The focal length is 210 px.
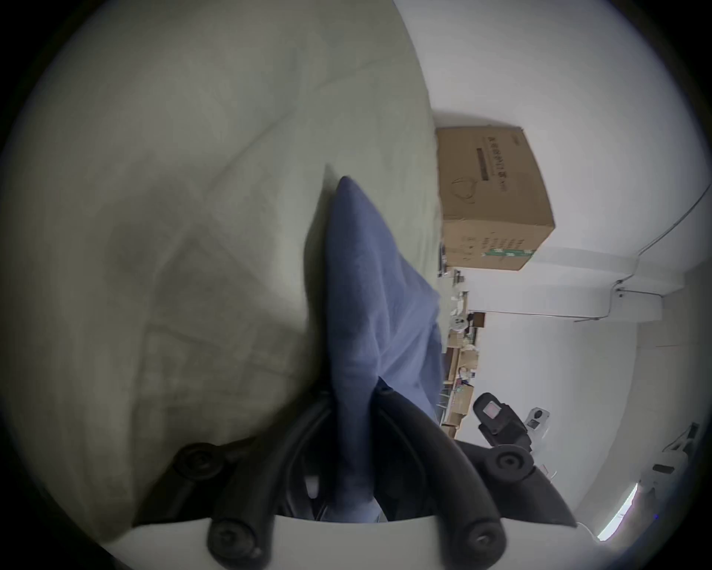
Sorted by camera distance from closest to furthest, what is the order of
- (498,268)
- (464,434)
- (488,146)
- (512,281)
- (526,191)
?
(526,191) < (488,146) < (498,268) < (464,434) < (512,281)

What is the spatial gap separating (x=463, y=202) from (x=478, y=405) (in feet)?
2.44

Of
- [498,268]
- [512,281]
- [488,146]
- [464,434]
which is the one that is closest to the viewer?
[488,146]

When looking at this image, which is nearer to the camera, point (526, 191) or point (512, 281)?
point (526, 191)

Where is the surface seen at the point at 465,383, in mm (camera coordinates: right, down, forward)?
(1321, 1181, 2146)

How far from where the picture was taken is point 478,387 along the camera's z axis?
8.440ft

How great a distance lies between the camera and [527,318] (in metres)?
2.52

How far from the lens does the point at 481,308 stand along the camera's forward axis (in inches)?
106.97

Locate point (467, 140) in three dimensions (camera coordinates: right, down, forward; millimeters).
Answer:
(535, -702, 769)

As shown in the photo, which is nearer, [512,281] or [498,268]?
[498,268]

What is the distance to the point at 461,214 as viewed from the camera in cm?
71.3

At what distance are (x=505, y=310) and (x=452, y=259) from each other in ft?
7.61

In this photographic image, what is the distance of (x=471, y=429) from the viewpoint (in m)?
2.15

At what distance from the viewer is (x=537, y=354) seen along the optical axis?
2.33 meters

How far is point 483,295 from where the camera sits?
8.847 ft

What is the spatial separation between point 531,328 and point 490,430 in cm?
342.2

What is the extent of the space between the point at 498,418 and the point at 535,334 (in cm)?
343.6

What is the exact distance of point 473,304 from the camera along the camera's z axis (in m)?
2.76

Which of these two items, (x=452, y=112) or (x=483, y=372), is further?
(x=483, y=372)

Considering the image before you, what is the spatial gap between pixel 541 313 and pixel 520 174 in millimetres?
2882

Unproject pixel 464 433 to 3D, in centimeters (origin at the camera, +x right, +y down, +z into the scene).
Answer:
(147.8, 201.4, 217.3)

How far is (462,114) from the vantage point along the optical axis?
729mm

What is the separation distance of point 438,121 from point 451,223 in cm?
60.9
